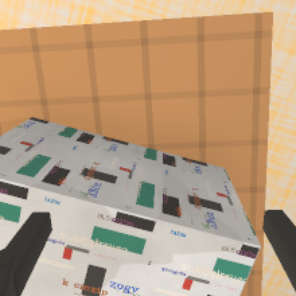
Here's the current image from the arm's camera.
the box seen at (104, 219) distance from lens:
0.155 m
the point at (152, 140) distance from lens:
0.240 m
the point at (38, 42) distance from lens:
0.218 m
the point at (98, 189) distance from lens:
0.166 m
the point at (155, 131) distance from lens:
0.238 m
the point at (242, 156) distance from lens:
0.241 m
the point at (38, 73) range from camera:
0.226 m
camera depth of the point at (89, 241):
0.159 m
